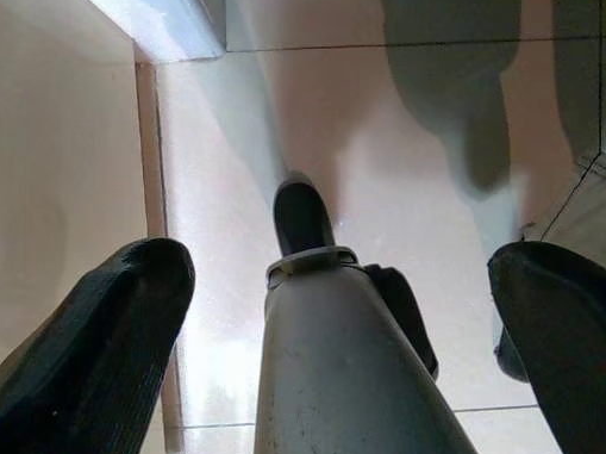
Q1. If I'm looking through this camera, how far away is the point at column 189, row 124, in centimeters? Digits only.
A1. 58.9

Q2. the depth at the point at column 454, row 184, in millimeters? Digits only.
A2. 606

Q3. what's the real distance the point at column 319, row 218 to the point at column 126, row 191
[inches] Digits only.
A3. 8.9

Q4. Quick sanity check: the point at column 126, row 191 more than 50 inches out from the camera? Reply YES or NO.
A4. NO

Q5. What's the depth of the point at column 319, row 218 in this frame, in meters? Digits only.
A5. 0.598

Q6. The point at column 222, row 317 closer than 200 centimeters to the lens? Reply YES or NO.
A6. YES

